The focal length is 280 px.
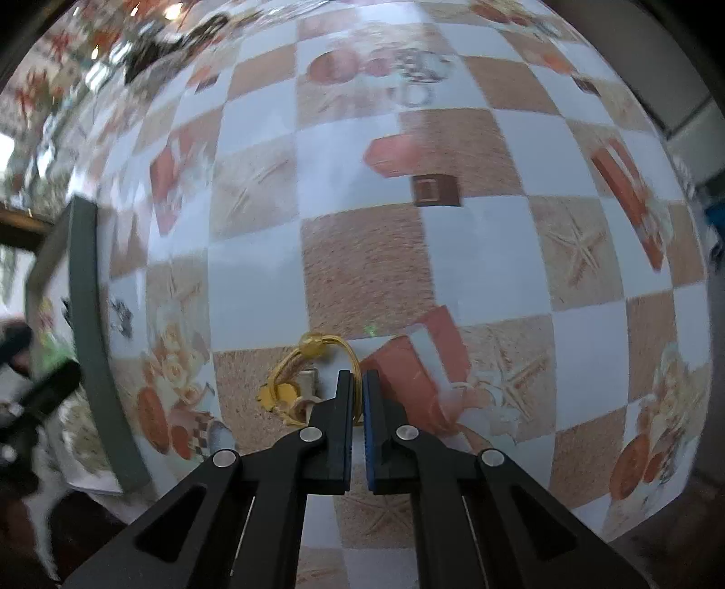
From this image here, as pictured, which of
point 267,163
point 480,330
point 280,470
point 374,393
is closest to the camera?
point 280,470

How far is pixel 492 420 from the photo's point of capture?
12.2 cm

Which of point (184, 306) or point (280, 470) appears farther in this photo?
point (184, 306)

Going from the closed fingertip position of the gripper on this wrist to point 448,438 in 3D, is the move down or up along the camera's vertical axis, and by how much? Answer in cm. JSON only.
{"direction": "down", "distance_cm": 2.9}

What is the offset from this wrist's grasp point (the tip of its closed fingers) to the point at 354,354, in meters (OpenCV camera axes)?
(-0.002, -0.015, 0.003)

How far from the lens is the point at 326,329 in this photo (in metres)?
0.139

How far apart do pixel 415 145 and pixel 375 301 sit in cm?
9.4

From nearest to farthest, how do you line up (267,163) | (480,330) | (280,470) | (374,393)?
(280,470), (374,393), (480,330), (267,163)

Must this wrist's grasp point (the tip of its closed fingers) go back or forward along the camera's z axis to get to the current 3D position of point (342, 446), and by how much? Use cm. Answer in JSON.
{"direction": "back", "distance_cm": 5.2}

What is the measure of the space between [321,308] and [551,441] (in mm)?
149

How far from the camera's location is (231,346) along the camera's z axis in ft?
0.485

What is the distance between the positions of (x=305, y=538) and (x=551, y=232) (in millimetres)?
236

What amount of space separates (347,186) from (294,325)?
3.18 inches

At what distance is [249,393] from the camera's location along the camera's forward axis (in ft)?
0.472

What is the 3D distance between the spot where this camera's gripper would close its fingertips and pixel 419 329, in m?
0.040

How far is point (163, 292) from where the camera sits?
0.160 m

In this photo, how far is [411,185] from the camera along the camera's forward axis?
13.7 cm

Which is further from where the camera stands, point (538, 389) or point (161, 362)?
point (161, 362)

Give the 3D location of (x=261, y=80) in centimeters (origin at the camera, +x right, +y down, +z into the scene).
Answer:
(-7.7, -18.9, 16.2)

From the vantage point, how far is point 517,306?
0.124 metres

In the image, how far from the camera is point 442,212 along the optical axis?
0.438ft

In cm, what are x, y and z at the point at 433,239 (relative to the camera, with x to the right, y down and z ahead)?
(3.9, -3.5, 13.3)

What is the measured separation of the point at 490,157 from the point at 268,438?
0.205 m

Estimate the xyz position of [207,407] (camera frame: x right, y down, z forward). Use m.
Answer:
(-0.092, 0.061, 0.148)

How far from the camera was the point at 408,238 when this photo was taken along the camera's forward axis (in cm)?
13.5

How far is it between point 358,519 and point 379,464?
98 mm

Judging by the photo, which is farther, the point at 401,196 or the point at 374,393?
the point at 401,196
